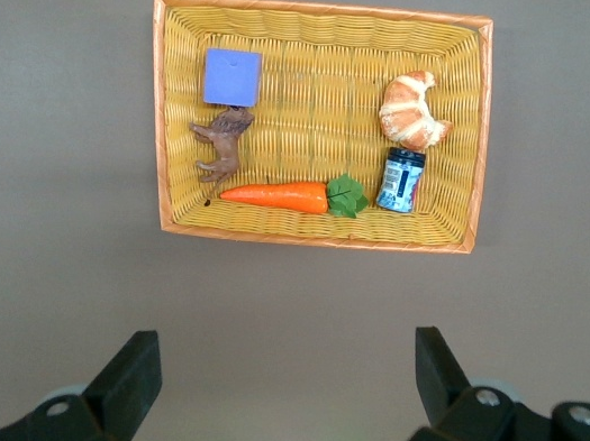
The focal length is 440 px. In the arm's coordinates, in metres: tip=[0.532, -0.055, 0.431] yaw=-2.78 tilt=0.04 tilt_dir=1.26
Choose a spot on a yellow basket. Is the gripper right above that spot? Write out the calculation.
Yellow basket: at (316, 10)
Going straight down, the gripper lands at: (315, 174)
Error right in the image ≈ 0.005 m
Error up in the image ≈ 0.197 m
Image right, in the arm's axes = (cos(yaw), sin(yaw)) = (cos(-2.78), sin(-2.78)) = (-0.935, -0.354)
Image up, in the arm's axes = (-sin(yaw), cos(yaw)) = (0.354, -0.935)
Move = error right × image right + error up × image up = 0.005 × (-0.935, -0.354) + 0.197 × (0.354, -0.935) = (0.065, -0.186) m
New position = tip + move = (0.532, -0.055) + (0.065, -0.186) = (0.597, -0.241) m
Length of the move = √(0.065² + (-0.186)²) = 0.197 m
Lined up (within 0.02 m)? 0.197 ≥ 0.02, so no
